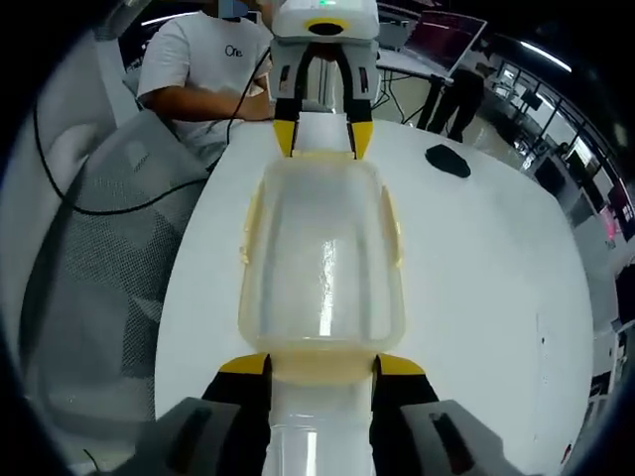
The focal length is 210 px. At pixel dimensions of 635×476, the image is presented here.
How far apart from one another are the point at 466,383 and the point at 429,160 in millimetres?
383

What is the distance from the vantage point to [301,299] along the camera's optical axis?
209 mm

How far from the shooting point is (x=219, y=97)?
1.100 feet

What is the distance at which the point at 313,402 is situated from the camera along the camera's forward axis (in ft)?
0.547

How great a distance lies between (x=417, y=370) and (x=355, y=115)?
0.669ft

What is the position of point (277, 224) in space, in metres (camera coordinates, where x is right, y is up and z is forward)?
(-0.048, 0.033, 0.242)

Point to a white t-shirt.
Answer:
(203, 69)

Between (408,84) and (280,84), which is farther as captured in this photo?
(408,84)

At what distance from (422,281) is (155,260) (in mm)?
350

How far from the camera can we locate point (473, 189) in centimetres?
32.1

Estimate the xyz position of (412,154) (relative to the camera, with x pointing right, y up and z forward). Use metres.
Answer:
(0.184, 0.193, 0.348)

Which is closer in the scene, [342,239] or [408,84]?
[342,239]

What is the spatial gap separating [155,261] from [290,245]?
0.633ft

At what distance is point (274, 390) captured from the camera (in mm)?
170

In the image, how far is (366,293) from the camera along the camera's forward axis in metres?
0.215

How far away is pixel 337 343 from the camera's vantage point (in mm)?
175

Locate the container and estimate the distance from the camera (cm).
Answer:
(321, 258), 22.1 cm

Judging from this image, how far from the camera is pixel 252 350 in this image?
0.185 m
